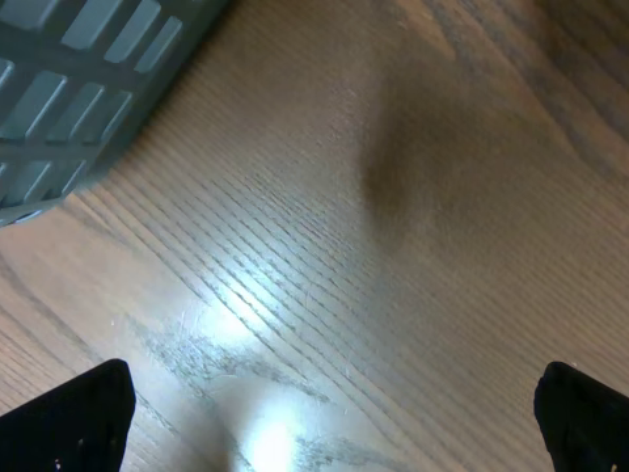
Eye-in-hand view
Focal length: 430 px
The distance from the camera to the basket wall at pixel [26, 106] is 13.3 centimeters.
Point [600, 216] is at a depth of 20.8 centimeters.
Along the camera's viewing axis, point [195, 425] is 25.4 centimeters out.
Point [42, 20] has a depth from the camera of 11.4 centimeters.
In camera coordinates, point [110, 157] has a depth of 22.3 centimeters.
